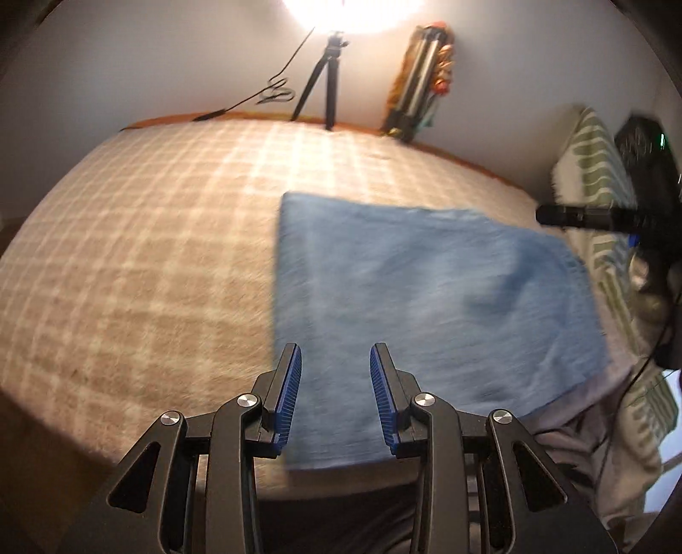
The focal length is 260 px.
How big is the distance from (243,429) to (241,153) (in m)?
0.360

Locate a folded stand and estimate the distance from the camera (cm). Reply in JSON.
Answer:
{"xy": [419, 81], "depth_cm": 38.5}

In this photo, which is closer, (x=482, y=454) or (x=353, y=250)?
(x=482, y=454)

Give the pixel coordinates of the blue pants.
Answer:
(431,306)

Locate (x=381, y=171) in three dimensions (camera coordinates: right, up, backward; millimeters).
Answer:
(68, 171, -366)

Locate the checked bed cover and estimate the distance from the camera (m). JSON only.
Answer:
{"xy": [149, 238], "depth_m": 0.199}

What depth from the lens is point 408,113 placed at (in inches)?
17.35

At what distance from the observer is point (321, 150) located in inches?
14.51

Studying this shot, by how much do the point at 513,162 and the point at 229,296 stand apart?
74.8 cm

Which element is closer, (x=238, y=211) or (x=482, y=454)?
(x=482, y=454)

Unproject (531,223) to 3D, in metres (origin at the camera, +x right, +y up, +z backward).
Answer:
(0.427, 0.134, -0.448)

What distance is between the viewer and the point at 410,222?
0.930 feet

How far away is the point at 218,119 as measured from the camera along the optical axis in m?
0.403

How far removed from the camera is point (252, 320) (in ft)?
0.585

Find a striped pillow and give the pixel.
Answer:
[597,170]

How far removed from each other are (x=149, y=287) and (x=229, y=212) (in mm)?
110

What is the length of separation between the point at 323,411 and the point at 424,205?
288mm

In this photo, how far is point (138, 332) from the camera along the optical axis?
0.149 meters

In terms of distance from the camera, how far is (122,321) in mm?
149

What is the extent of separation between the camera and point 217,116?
41.4cm

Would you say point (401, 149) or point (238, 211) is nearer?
point (238, 211)
